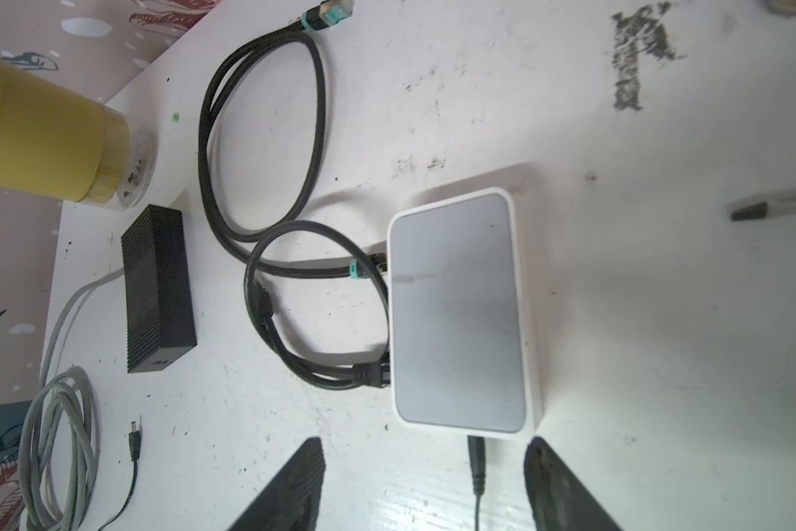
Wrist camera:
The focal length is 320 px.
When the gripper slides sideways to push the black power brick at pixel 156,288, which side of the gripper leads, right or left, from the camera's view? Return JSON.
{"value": "left"}
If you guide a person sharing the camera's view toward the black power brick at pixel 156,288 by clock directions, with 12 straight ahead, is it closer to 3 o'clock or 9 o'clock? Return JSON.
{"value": "9 o'clock"}
